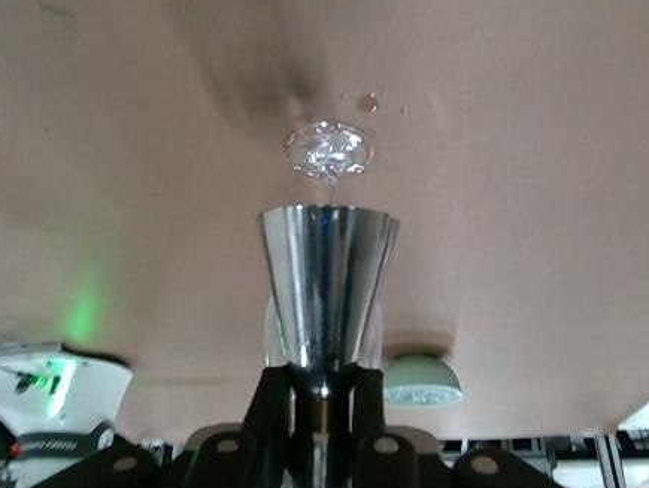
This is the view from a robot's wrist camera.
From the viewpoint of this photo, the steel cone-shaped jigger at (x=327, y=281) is 0.15m away.
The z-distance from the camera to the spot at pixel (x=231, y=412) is 1.26m.
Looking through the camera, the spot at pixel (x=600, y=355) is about 0.89m away.
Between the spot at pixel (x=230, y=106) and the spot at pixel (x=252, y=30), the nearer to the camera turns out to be the spot at pixel (x=252, y=30).
